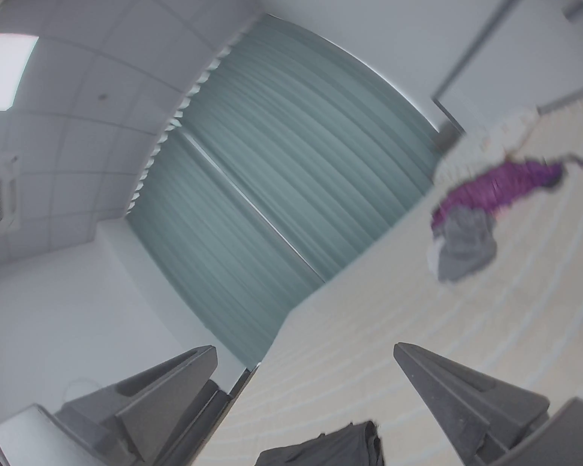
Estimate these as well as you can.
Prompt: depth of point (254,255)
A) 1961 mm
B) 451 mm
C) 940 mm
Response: A) 1961 mm

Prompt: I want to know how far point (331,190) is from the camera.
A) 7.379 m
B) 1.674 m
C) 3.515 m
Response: B) 1.674 m

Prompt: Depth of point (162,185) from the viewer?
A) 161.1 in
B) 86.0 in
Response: B) 86.0 in

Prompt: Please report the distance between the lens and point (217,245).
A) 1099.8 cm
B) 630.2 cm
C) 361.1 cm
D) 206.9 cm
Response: D) 206.9 cm

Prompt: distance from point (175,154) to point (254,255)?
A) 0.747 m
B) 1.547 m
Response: B) 1.547 m

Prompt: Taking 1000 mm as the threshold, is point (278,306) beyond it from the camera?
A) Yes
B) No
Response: A) Yes

